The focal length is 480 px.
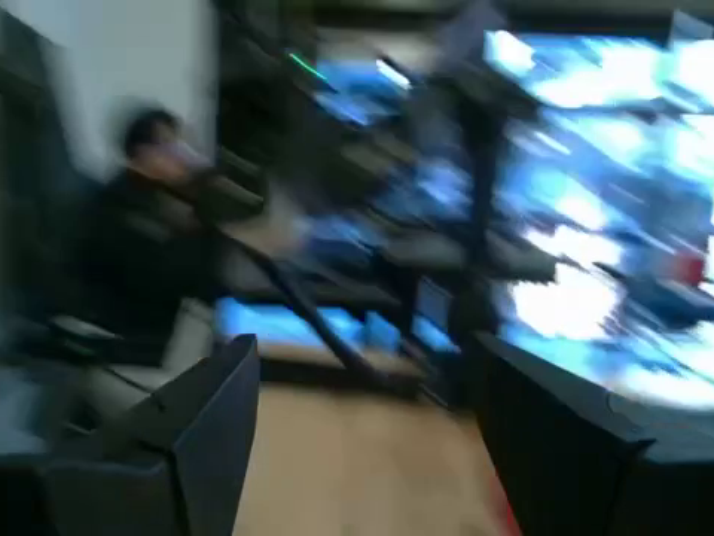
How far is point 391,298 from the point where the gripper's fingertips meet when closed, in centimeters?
89.1

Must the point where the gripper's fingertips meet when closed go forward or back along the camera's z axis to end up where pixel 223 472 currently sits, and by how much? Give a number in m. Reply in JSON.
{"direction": "back", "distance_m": 0.033}

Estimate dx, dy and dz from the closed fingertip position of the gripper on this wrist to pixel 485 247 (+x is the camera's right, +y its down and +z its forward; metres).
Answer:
(0.160, -0.044, 0.519)

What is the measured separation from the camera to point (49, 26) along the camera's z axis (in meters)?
2.574

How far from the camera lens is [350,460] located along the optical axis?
51.2 cm

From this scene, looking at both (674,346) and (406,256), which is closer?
(406,256)

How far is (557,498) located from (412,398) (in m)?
0.609

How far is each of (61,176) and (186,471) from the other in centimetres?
275.3

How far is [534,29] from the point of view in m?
3.154

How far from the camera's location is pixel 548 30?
3146 mm

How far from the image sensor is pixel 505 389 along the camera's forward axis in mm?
89

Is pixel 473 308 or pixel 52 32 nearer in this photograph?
pixel 473 308

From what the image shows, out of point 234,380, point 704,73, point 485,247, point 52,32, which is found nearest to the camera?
point 234,380

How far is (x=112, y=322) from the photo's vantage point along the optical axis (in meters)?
0.766

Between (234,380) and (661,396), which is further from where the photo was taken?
(661,396)

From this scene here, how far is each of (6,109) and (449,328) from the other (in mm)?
2308

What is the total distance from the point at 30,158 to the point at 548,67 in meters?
3.075

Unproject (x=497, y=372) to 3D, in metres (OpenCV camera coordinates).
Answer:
(0.026, 0.020, 0.092)

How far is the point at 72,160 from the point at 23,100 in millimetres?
446

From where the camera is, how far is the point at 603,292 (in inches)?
118.97

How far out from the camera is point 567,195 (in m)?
3.326

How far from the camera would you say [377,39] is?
3020mm

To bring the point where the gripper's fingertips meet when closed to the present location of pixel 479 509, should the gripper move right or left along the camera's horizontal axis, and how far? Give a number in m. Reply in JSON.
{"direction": "right", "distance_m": 0.111}

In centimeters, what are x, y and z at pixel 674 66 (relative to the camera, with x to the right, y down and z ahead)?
(202.0, -128.6, 317.1)

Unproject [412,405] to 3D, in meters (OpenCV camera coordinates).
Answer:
(0.074, 0.186, 0.656)

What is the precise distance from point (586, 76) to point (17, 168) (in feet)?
10.951

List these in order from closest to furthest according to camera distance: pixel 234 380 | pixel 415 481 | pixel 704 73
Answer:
pixel 234 380 → pixel 415 481 → pixel 704 73
